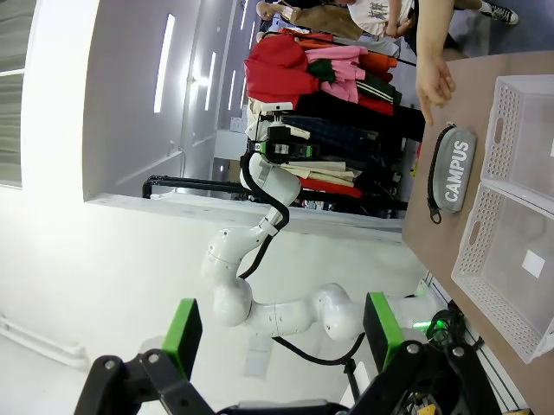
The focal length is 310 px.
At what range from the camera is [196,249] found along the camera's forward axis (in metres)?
1.912

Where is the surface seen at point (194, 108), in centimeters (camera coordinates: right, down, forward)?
(-117.1, -145.9, 411.5)

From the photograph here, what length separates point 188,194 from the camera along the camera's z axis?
2.316 m

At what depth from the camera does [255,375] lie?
2.313 meters

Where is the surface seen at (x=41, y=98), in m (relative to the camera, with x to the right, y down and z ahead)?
(-1.595, -0.771, 1.589)

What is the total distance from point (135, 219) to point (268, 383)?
1.682 meters

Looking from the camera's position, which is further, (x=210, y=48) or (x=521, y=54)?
(x=210, y=48)

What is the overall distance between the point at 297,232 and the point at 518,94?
5.189 feet

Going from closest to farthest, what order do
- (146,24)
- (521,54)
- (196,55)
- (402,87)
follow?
(521,54), (146,24), (402,87), (196,55)

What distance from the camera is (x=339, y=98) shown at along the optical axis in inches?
69.91

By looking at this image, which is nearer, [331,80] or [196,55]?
[331,80]

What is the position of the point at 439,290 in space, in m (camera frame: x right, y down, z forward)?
(0.539, 0.261, 0.936)

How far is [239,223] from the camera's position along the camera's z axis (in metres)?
1.923

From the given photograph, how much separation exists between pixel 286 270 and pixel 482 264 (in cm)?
152.4

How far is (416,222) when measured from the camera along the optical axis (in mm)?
919

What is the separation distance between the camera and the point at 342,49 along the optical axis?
162.8 centimetres

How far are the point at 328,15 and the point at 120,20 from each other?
1.793 m

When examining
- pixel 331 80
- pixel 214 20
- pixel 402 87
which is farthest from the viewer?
pixel 214 20

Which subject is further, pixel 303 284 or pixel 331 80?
pixel 303 284

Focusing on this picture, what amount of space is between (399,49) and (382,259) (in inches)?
97.59

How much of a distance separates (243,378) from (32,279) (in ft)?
6.286

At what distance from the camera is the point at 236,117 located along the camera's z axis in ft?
20.493

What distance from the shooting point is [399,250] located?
6.623 feet
